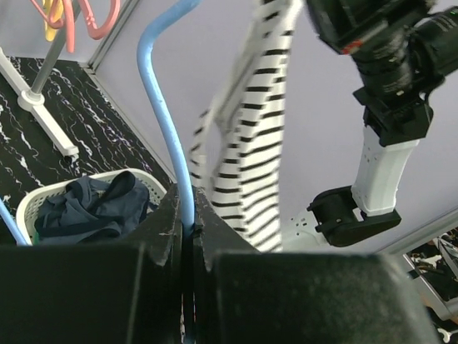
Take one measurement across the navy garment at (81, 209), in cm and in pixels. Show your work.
Real size: about 20.5 cm
Opposite edges: (38, 214), (148, 202)
Size in pixels = sqrt((148 - 38)^2 + (214 - 202)^2) = 111 px
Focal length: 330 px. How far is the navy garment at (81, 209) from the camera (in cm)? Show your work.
Distance = focal length * real size / size in pixels = 330 * 20.5 / 111 = 60.9 cm
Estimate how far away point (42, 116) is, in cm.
78.9
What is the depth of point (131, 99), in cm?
112.9
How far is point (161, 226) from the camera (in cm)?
9.3
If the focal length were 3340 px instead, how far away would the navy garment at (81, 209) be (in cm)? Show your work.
Distance = focal length * real size / size in pixels = 3340 * 20.5 / 111 = 616.8 cm
